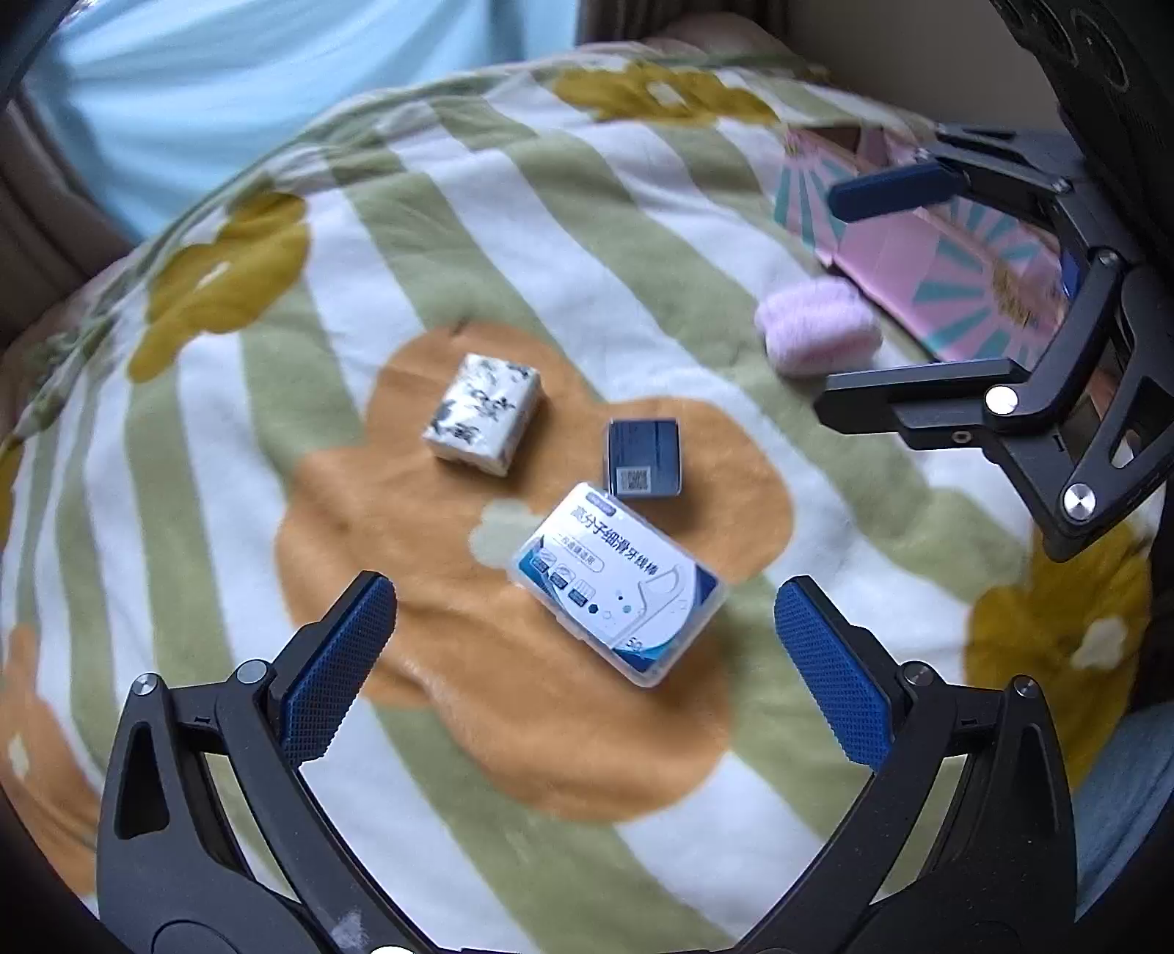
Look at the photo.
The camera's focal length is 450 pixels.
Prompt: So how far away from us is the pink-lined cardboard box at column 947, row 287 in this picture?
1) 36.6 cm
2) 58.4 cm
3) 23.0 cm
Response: 3

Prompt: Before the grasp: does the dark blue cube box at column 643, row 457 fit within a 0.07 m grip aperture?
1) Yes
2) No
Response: 1

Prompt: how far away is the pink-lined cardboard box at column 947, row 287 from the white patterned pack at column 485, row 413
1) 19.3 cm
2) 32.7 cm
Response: 2

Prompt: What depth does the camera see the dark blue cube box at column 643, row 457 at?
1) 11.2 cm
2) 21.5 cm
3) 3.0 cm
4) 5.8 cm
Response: 2

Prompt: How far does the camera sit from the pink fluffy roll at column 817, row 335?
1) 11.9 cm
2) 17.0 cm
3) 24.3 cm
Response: 3

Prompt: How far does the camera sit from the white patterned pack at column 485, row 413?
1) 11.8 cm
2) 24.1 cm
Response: 2

